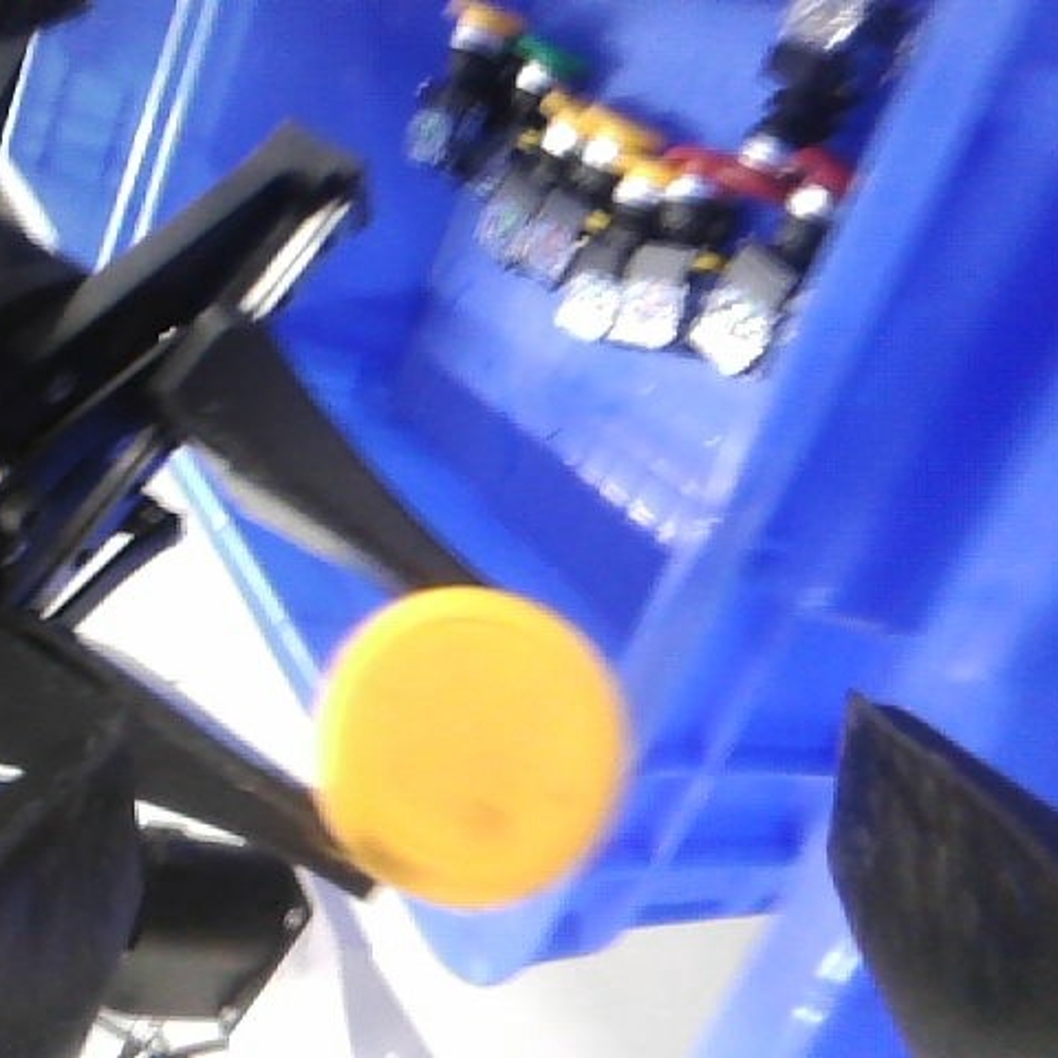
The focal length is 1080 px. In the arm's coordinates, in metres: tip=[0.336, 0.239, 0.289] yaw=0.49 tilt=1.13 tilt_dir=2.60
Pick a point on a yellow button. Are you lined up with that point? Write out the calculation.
Yellow button: pixel (472, 717)
Going straight down, the gripper lands at: (484, 799)
Error right in the picture ≈ 0.003 m
Error up in the picture ≈ 0.008 m
Picture right, in the arm's axes = (cos(yaw), sin(yaw)) = (cos(0.49), sin(0.49)) = (0.882, 0.471)
Picture up, in the arm's axes = (-sin(yaw), cos(yaw)) = (-0.471, 0.882)
Move = error right * picture right + error up * picture up = 0.003 * (0.882, 0.471) + 0.008 * (-0.471, 0.882) = (-0.001, 0.008) m
New position = tip + move = (0.336, 0.239) + (-0.001, 0.008) = (0.335, 0.247) m
Distance to move = sqrt((-0.001)^2 + 0.008^2) = 0.008 m
Lined up (within 0.02 m)? 0.008 < 0.02, so yes
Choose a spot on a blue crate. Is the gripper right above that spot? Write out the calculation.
Blue crate: pixel (805, 556)
Going straight down, the gripper lands at: (484, 799)
Error right in the picture ≈ -0.004 m
Error up in the picture ≈ 0.059 m
Picture right, in the arm's axes = (cos(yaw), sin(yaw)) = (cos(0.49), sin(0.49)) = (0.882, 0.471)
Picture up, in the arm's axes = (-sin(yaw), cos(yaw)) = (-0.471, 0.882)
Move = error right * picture right + error up * picture up = -0.004 * (0.882, 0.471) + 0.059 * (-0.471, 0.882) = (-0.031, 0.050) m
New position = tip + move = (0.336, 0.239) + (-0.031, 0.050) = (0.305, 0.289) m
Distance to move = sqrt((-0.031)^2 + 0.050^2) = 0.059 m
Lined up (within 0.02 m)? 0.059 >= 0.02, so no
